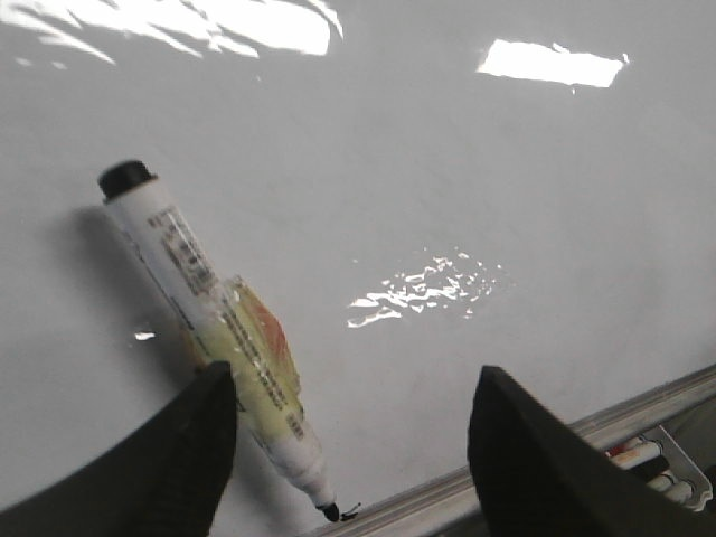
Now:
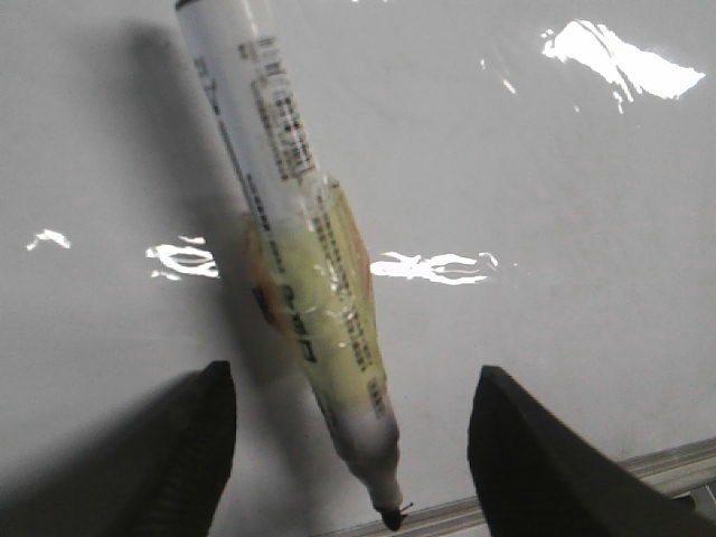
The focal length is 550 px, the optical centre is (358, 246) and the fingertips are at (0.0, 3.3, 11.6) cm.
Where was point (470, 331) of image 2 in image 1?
[382, 359]
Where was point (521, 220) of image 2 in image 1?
[406, 266]
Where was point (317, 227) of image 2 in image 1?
[226, 320]
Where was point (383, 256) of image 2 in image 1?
[295, 319]
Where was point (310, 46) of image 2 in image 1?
[207, 188]
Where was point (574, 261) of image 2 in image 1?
[459, 285]
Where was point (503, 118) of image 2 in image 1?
[374, 197]
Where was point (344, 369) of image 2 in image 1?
[266, 412]
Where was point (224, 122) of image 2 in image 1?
[149, 267]
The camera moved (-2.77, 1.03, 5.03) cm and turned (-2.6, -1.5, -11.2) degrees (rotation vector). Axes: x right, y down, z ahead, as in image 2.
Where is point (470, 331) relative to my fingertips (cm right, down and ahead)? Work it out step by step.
Same point in image 1: (382, 359)
Lens distortion: small
With the camera's turn undone = (382, 359) rotated by (2.6, 1.5, 11.2) degrees = (376, 337)
Shift in x = 376 − 470 = -94 px
Pixels from centre = 376 − 358 = 18 px
Depth = (focal length × move right − pixels from centre × move ahead) / shift = (550 × (-2.77) − 18 × 5.03) / (-94) = (-1523.5 − 90.54) / (-94) = -1614.04 / (-94) = 17.2 cm
Right of the camera = (x − centre x) × depth / focal length = (470 − 358) × 17.2 / 550 = 3.5 cm
Down from the camera = (y − centre y) × depth / focal length = (331 − 246) × 17.2 / 550 = 2.7 cm
Offset = (right, down, depth) − fingertips = (3.5, 2.7, 17.2) − (0.0, 3.3, 11.6) = (3.5, -0.6, 5.6) cm
Between the fingers? no
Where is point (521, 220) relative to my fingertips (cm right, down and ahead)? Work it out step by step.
Same point in image 1: (406, 266)
Lens distortion: small
With the camera's turn undone = (406, 266) rotated by (2.6, 1.5, 11.2) degrees = (418, 252)
Shift in x = 418 − 521 = -103 px
Pixels from centre = 418 − 358 = 60 px
Depth = (focal length × move right − pixels from centre × move ahead) / shift = (550 × (-2.77) − 60 × 5.03) / (-103) = (-1523.5 − 301.8) / (-103) = -1825.3 / (-103) = 17.7 cm
Right of the camera = (x − centre x) × depth / focal length = (521 − 358) × 17.7 / 550 = 5.2 cm
Down from the camera = (y − centre y) × depth / focal length = (220 − 246) × 17.7 / 550 = -0.8 cm
Offset = (right, down, depth) − fingertips = (5.2, -0.8, 17.7) − (0.0, 3.3, 11.6) = (5.2, -4.1, 6.1) cm
Between the fingers? no
